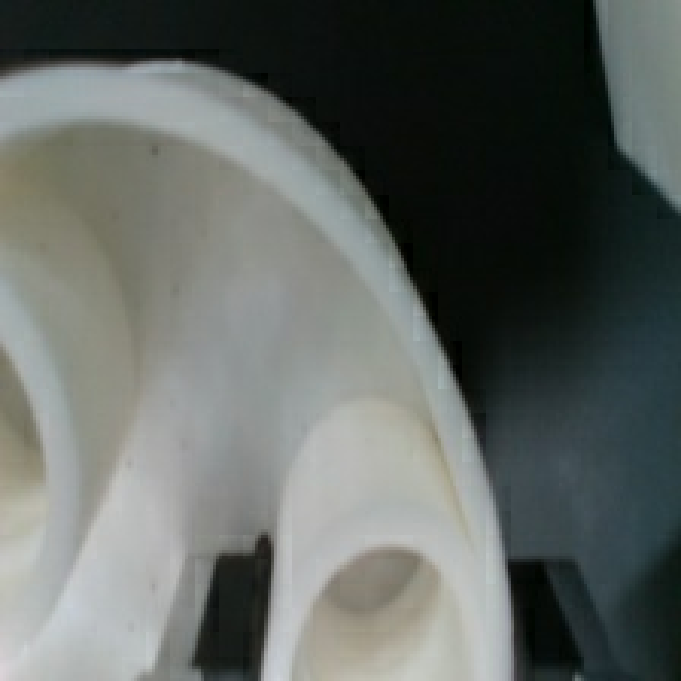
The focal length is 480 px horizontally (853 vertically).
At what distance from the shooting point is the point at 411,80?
9.0 centimetres

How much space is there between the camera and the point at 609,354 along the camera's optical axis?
10.2cm

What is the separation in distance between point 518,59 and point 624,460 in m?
0.056

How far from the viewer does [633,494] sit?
10.9cm

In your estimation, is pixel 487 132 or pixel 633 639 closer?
pixel 487 132

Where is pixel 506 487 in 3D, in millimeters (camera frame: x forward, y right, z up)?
(106, 35, -19)

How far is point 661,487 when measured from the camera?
0.358 ft

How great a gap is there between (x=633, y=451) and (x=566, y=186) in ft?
0.127

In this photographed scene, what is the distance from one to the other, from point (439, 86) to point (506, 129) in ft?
0.046

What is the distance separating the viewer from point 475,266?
97 millimetres

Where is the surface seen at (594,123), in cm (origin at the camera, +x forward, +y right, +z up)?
(9.4, 4.8, 2.3)

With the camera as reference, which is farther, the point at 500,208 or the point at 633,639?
the point at 633,639

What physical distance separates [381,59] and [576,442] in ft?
0.206

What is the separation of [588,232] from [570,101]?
16mm

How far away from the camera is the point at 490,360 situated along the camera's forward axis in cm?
10.1

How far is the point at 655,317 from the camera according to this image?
10.2cm

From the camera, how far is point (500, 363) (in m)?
0.101

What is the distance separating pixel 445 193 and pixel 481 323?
0.058 ft

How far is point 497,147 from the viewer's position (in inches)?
3.67

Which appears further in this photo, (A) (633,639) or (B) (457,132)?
(A) (633,639)

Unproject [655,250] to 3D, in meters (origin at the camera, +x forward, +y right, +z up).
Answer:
(0.099, 0.064, 0.010)
